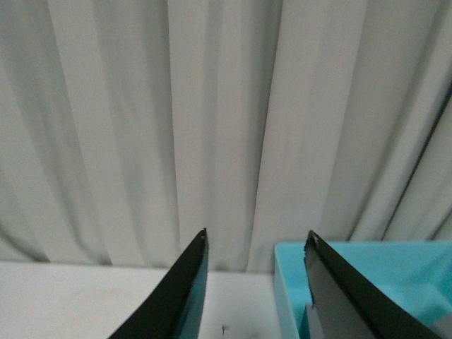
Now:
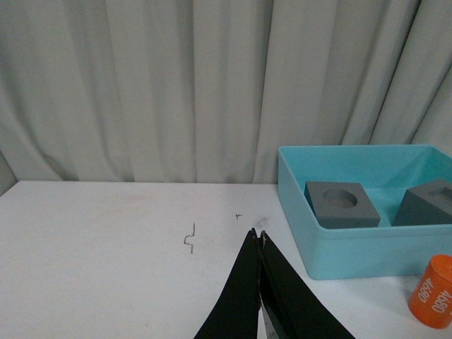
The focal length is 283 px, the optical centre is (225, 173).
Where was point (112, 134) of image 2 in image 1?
[84, 220]
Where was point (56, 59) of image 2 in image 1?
[13, 149]
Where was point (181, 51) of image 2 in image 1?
[160, 141]
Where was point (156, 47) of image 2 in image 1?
[129, 139]
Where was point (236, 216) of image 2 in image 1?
[223, 329]
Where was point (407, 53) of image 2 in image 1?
[433, 149]
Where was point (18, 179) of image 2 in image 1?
out of view
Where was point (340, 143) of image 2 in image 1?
[350, 236]
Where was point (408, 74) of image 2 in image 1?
[434, 172]
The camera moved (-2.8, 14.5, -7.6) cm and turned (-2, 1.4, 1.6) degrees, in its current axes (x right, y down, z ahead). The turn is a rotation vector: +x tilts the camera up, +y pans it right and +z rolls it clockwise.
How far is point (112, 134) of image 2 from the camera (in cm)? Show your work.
In image 1: (84, 220)
Lens distortion: small
With the camera's turn undone = (84, 220) rotated by (2, -1.4, -1.6) degrees = (77, 214)
Parallax in y = 214 - 134 = 80 px
Pixels from centre = 214 - 173 = 41 px
Depth = (focal length * move down - pixels from centre * move ahead) / parallax = (283 * 14.5 - 41 * (-7.6)) / 80 = (4103.5 - (-311.6)) / 80 = 4415.1 / 80 = 55.2 cm
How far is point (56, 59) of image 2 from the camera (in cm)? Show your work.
In image 1: (13, 149)
Lens distortion: small
With the camera's turn undone = (13, 149) rotated by (2, -1.4, -1.6) degrees = (1, 145)
Parallax in y = 145 - 59 = 86 px
Pixels from centre = 145 - 173 = -28 px
Depth = (focal length * move down - pixels from centre * move ahead) / parallax = (283 * 14.5 - (-28) * (-7.6)) / 86 = (4103.5 - 212.8) / 86 = 3890.7 / 86 = 45.2 cm
